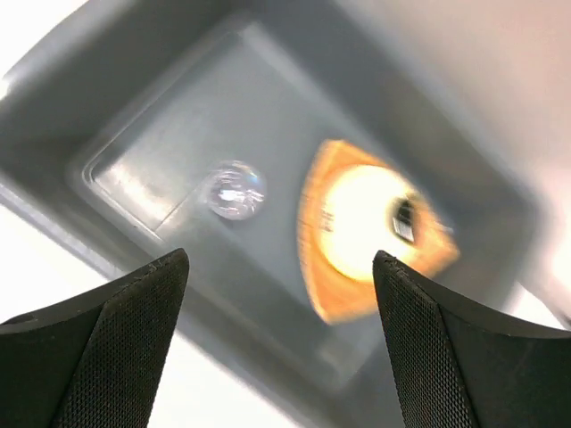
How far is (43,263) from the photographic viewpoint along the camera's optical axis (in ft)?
1.29

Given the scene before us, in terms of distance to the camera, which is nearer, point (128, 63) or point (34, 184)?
point (34, 184)

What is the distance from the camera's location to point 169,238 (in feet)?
1.42

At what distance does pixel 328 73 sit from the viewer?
1.558 feet

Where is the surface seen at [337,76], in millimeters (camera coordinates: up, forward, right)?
(182, 469, 59)

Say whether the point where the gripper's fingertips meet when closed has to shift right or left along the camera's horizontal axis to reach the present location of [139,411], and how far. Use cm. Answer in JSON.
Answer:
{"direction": "left", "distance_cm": 4.0}

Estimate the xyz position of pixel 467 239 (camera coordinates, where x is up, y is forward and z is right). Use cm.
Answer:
(-3.8, 47.9, 23.9)

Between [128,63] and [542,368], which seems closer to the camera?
[542,368]

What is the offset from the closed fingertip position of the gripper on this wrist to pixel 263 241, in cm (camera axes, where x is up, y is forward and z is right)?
(-2.1, 31.9, -3.4)

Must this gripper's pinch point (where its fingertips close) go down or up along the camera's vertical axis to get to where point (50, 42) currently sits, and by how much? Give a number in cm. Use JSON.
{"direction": "up", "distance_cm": 15.9}

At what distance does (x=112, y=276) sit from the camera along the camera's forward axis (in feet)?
0.94

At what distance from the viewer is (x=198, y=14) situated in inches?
16.37

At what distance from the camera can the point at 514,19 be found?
0.33 meters

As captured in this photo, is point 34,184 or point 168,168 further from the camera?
point 168,168

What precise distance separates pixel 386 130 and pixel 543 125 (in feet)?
0.60

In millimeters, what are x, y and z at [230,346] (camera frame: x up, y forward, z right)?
(-122, 315, -57)

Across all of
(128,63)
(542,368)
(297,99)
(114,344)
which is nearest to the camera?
(542,368)

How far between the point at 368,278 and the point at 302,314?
10.3 cm

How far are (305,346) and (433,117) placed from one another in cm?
33.8

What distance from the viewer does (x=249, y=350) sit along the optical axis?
1.148ft

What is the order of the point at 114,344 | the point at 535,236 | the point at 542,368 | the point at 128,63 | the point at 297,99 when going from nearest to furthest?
the point at 542,368 → the point at 114,344 → the point at 128,63 → the point at 535,236 → the point at 297,99

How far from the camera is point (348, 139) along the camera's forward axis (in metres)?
0.52

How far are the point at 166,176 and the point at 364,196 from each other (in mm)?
264

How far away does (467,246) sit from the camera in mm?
470

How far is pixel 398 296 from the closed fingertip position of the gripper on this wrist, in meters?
0.06

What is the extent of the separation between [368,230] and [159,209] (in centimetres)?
27.6

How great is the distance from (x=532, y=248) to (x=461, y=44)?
0.25 metres
